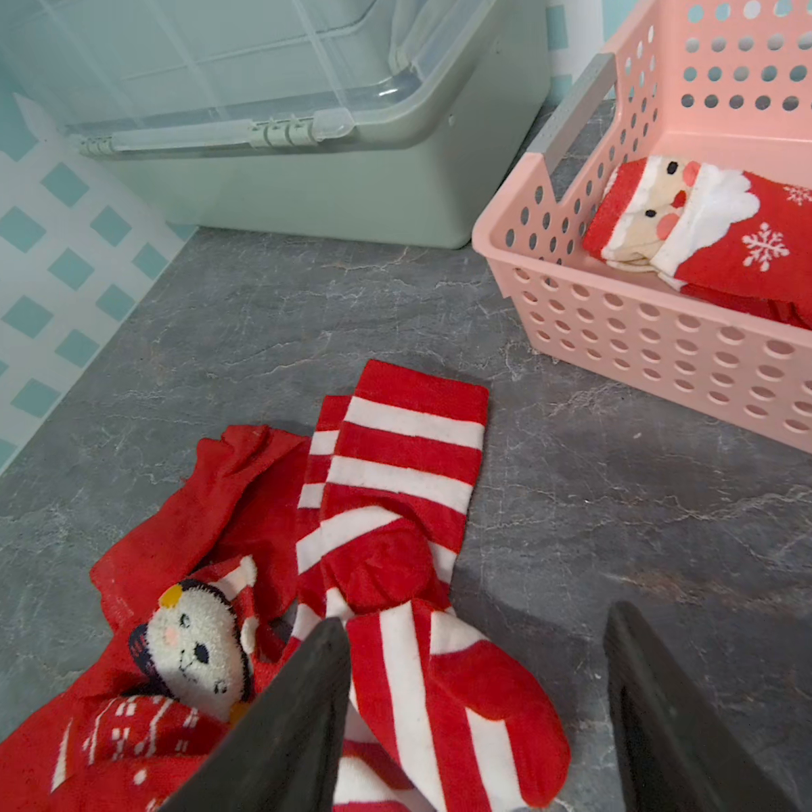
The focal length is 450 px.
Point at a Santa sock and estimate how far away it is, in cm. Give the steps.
Position in the image: (459, 714)
Edges: (394, 758), (513, 659)
Apparent size = sqrt((513 - 394)**2 + (758 - 659)**2) = 155 px
True size ~ 6.1 cm
Depth = focal length * true size / apparent size = 450 * 6.1 / 155 = 17.7 cm
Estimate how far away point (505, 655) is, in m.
0.183
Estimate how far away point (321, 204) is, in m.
0.349
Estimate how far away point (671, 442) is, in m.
0.224
